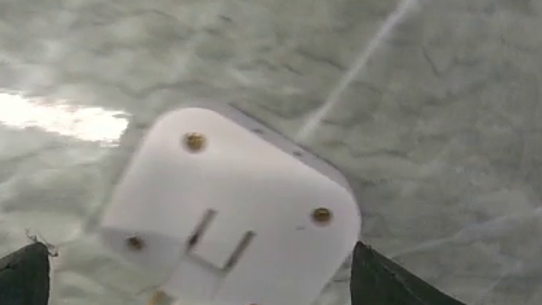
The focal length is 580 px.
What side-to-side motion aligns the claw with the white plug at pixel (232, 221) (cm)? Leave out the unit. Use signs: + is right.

1.0

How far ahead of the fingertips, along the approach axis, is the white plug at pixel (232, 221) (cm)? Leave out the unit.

1.4

